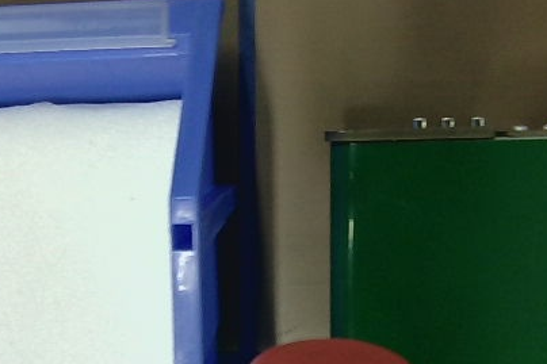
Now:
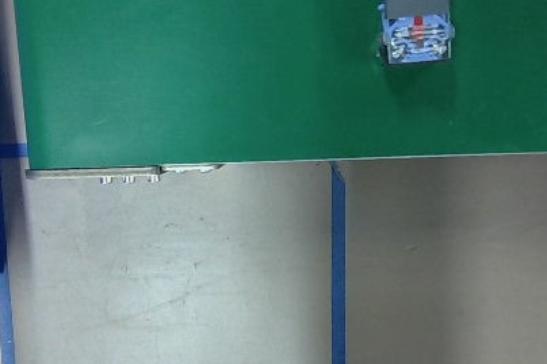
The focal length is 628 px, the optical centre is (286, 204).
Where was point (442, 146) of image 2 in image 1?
out of view
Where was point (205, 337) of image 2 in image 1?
out of view
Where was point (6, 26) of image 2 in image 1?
[272, 229]
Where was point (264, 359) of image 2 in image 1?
out of view
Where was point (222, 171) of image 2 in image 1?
out of view
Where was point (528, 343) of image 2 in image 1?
out of view
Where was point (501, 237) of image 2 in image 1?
out of view
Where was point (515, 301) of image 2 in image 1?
out of view
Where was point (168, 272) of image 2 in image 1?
out of view
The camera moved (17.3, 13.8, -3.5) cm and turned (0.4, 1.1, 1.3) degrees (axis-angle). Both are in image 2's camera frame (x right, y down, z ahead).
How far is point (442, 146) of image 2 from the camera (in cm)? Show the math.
In image 1: out of view, so can't triangulate
Estimated depth: about 36.0 cm
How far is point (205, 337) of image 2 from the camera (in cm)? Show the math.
In image 1: out of view, so can't triangulate
Estimated depth: about 45.1 cm
